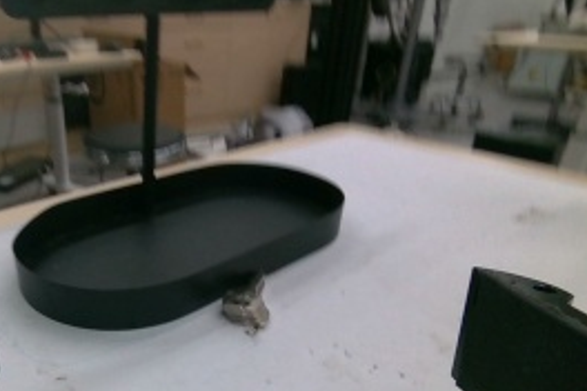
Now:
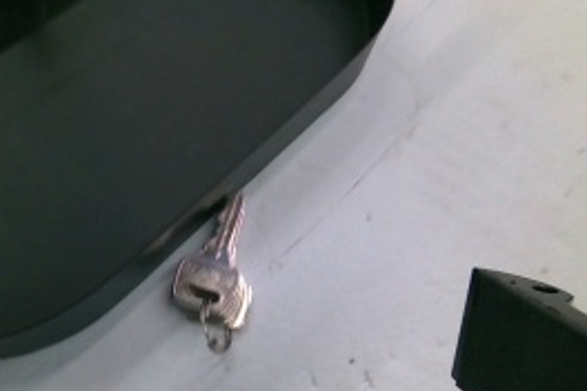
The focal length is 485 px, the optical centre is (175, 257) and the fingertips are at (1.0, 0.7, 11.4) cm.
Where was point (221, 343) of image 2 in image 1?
[251, 332]
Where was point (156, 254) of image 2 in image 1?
[207, 287]
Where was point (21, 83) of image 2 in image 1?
[137, 236]
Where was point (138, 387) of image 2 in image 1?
[200, 347]
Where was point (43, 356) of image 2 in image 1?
[139, 331]
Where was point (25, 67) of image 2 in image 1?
[140, 231]
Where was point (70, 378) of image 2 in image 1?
[158, 341]
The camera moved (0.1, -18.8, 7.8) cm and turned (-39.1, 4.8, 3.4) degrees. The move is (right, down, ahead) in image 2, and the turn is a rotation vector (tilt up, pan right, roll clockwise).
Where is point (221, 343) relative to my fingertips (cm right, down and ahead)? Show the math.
Match in image 1: (251, 332)
Lens distortion: small
With the camera's turn undone = (251, 332) rotated by (39.1, -4.8, -3.4) degrees = (210, -30)
Shift in y = -30 - 343 = -373 px
Pixels from centre = -30 - 257 = -287 px
Depth = (focal length × move down - pixels from centre × move ahead) / shift = (485 × (-18.8) - (-287) × 7.8) / (-373) = (-9118 - (-2238.6)) / (-373) = -6879.4 / (-373) = 18.4 cm
Right of the camera = (x - centre x) × depth / focal length = (221 - 175) × 18.4 / 485 = 1.7 cm
Down from the camera = (y - centre y) × depth / focal length = (343 - 257) × 18.4 / 485 = 3.3 cm
From the fingertips = (right, down, depth) - fingertips = (1.7, 3.3, 18.4) - (1.0, 0.7, 11.4) = (0.7, 2.6, 7.0) cm
Between the fingers? no
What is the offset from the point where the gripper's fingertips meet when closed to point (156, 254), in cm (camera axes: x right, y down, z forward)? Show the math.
Match in image 1: (207, 287)
Lens distortion: small
With the camera's turn undone = (207, 287) rotated by (39.1, -4.8, -3.4) degrees = (158, -91)
Shift in y = -91 - 254 = -345 px
Pixels from centre = -91 - 257 = -348 px
Depth = (focal length × move down - pixels from centre × move ahead) / shift = (485 × (-18.8) - (-348) × 7.8) / (-345) = (-9118 - (-2714.4)) / (-345) = -6403.6 / (-345) = 18.6 cm
Right of the camera = (x - centre x) × depth / focal length = (156 - 175) × 18.6 / 485 = -0.7 cm
Down from the camera = (y - centre y) × depth / focal length = (254 - 257) × 18.6 / 485 = -0.1 cm
From the fingertips = (right, down, depth) - fingertips = (-0.7, -0.1, 18.6) - (1.0, 0.7, 11.4) = (-1.7, -0.8, 7.2) cm
Between the fingers? no
